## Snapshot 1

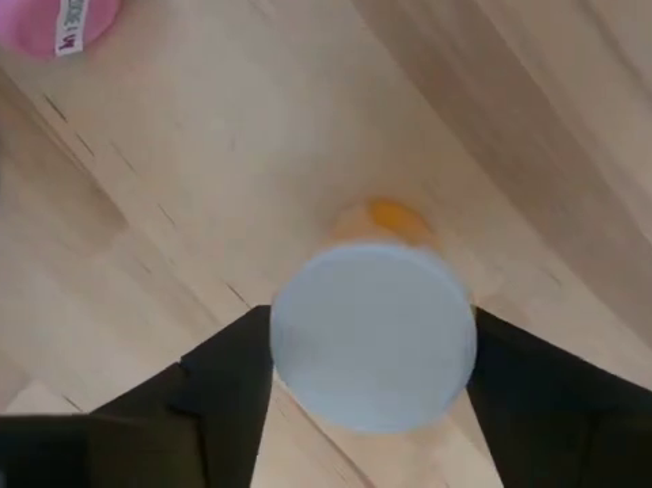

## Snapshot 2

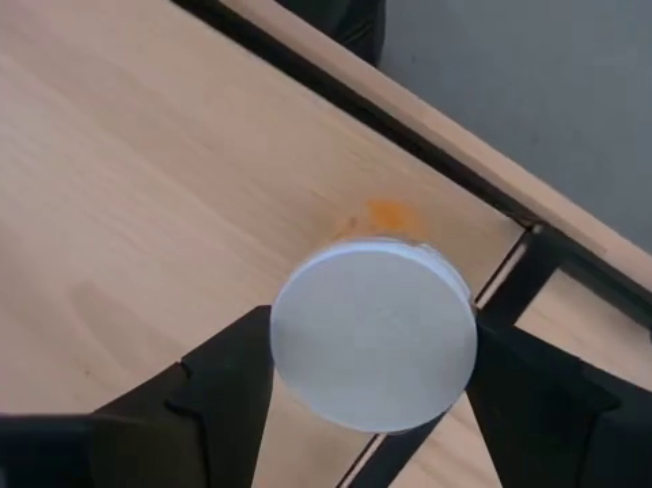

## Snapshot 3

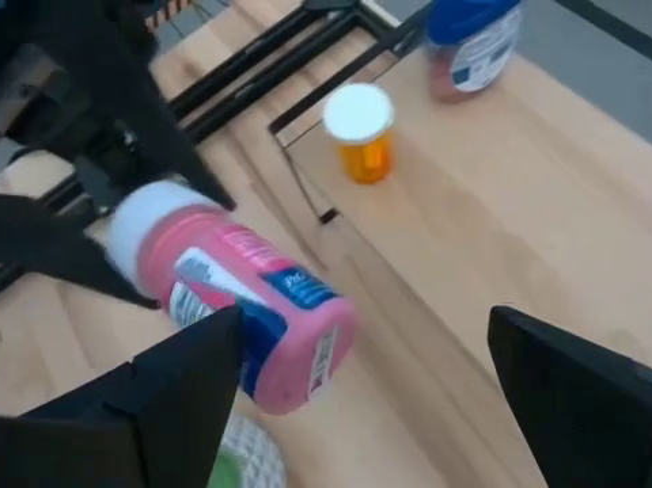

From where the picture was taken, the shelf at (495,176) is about 324 mm away.
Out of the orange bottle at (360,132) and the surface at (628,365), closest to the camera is the surface at (628,365).
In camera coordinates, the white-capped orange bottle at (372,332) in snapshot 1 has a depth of 90 mm.
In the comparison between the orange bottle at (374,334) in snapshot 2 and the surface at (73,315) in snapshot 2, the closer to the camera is the orange bottle at (374,334) in snapshot 2.
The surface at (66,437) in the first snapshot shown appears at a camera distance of 35 mm.
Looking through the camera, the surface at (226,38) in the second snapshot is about 171 mm away.
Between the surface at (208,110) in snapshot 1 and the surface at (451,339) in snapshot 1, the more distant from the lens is the surface at (208,110) in snapshot 1.
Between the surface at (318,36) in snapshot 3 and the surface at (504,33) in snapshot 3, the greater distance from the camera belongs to the surface at (318,36) in snapshot 3.
